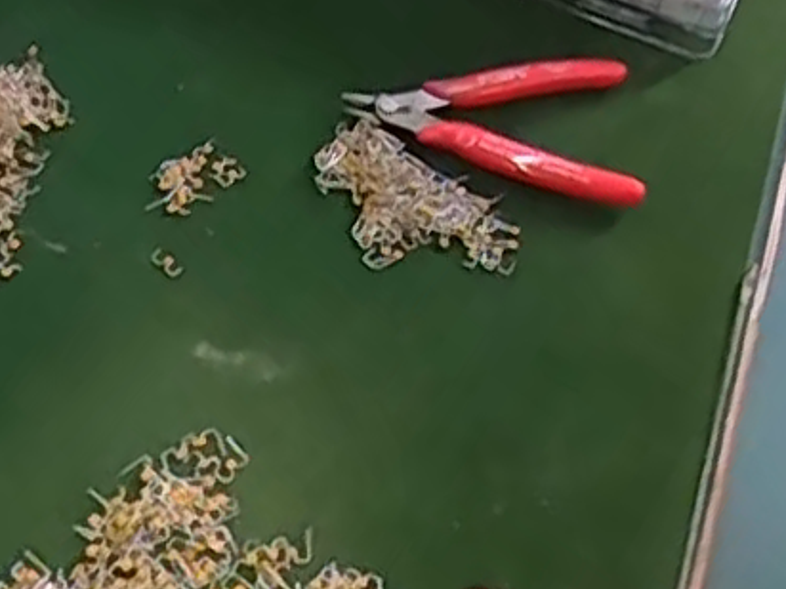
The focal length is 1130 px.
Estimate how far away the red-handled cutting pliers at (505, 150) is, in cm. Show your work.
Edge pixels: (341, 96), (645, 195)
Physical size across the line of sight ≈ 13.6 cm
Size in pixels = √((645 - 341)² + (195 - 96)²) = 320 px
Depth = focal length · physical size / size in pixels = 1130 · 13.6 / 320 = 48.0 cm
